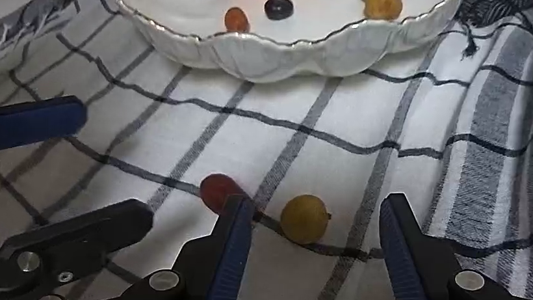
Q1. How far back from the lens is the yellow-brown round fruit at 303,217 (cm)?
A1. Approximately 17.5 centimeters.

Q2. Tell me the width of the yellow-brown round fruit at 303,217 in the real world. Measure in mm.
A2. Approximately 22 millimeters.

